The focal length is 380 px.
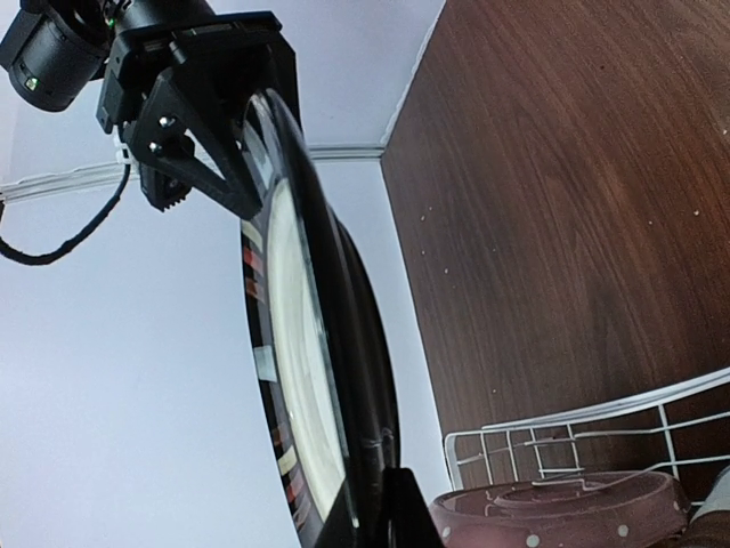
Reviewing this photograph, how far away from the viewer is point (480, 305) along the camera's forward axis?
49.0cm

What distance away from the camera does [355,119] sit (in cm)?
75.6

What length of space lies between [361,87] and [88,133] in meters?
0.561

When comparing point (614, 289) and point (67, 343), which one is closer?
point (614, 289)

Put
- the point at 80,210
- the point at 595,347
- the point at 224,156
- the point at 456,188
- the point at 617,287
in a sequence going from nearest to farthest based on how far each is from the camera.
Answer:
the point at 224,156 → the point at 617,287 → the point at 595,347 → the point at 456,188 → the point at 80,210

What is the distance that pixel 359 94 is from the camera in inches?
27.13

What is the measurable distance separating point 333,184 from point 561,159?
0.576 m

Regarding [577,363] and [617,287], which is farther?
[577,363]

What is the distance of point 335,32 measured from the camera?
539 millimetres

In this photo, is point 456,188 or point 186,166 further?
point 456,188

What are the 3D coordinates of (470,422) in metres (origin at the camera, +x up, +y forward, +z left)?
(-0.206, 0.542, -0.144)

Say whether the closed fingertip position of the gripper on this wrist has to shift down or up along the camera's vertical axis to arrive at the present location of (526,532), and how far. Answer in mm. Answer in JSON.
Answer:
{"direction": "down", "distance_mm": 69}

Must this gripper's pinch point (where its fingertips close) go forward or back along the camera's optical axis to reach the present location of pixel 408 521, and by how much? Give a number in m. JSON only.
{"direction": "back", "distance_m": 0.027}

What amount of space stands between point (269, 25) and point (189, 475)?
0.668 metres

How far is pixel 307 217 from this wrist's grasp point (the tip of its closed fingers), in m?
0.070

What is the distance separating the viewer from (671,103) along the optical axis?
19.2cm

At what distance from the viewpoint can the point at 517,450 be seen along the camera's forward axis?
0.426 m

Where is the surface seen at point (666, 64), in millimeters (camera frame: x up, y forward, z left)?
(155, 185, -205)

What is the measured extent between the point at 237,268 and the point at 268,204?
0.589m

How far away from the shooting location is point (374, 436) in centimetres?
7.3

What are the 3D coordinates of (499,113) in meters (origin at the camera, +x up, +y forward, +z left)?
(0.196, 0.393, -0.142)

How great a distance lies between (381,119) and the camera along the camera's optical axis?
0.769m

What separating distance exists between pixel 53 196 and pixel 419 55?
847 mm

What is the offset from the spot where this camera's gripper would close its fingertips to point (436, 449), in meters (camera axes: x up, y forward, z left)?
(-0.248, 0.567, -0.112)

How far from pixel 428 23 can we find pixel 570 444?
0.615 metres

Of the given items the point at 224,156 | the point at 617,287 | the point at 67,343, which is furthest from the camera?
the point at 67,343

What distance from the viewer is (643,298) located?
0.805 feet
